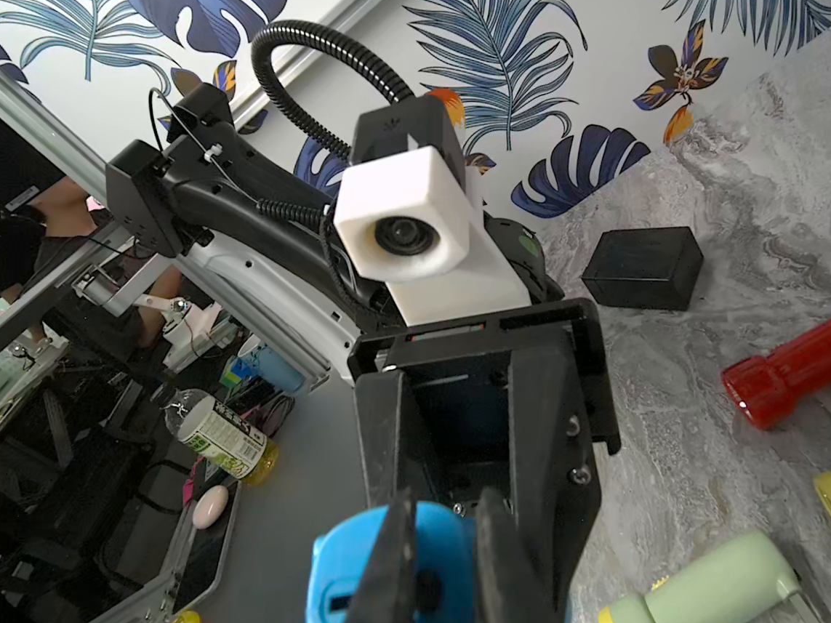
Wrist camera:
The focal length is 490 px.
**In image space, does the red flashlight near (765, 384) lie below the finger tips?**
no

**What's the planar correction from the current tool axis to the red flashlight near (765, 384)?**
right by 23.3 centimeters; down by 16.2 centimeters

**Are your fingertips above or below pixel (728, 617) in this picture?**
above

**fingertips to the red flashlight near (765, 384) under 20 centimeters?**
no

